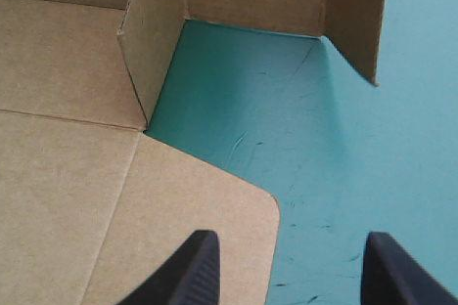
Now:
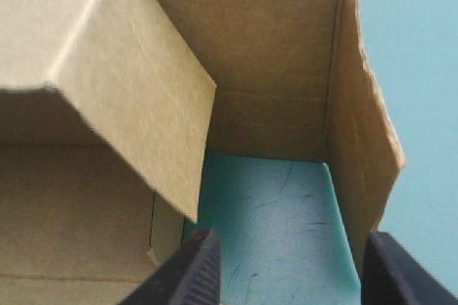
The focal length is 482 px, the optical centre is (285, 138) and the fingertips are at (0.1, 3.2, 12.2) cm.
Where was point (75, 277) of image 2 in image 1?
[41, 114]
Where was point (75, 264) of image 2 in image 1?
[43, 103]
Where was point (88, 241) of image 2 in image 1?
[60, 85]
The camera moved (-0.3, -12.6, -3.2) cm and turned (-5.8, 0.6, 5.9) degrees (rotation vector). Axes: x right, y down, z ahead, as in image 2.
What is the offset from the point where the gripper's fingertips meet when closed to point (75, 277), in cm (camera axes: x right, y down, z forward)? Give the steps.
In image 1: (41, 114)
Lens distortion: small
With the camera's turn undone = (41, 114) rotated by (5.8, -0.6, -5.9) degrees = (29, 90)
Parallax in y = 90 - 277 = -187 px
Pixels from centre = 90 - 138 = -48 px
Depth = (focal length * move down - pixels from centre * move ahead) / parallax = (482 * (-12.6) - (-48) * (-3.2)) / (-187) = (-6073.2 - 153.6) / (-187) = -6226.8 / (-187) = 33.3 cm
Right of the camera ~ -14.3 cm
Down from the camera ~ 9.5 cm
Offset = (right, down, depth) - fingertips = (-14.3, 9.5, 33.3) - (0.1, 3.2, 12.2) = (-14.4, 6.3, 21.1) cm
Between the fingers? no
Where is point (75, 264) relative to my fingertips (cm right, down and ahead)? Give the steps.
In image 1: (43, 103)
Lens distortion: small
With the camera's turn undone = (43, 103) rotated by (5.8, -0.6, -5.9) degrees = (29, 79)
Parallax in y = 79 - 264 = -185 px
Pixels from centre = 79 - 138 = -59 px
Depth = (focal length * move down - pixels from centre * move ahead) / parallax = (482 * (-12.6) - (-59) * (-3.2)) / (-185) = (-6073.2 - 188.8) / (-185) = -6262 / (-185) = 33.8 cm
Right of the camera ~ -14.5 cm
Down from the camera ~ 8.7 cm
Offset = (right, down, depth) - fingertips = (-14.5, 8.7, 33.8) - (0.1, 3.2, 12.2) = (-14.6, 5.5, 21.6) cm
Between the fingers? no
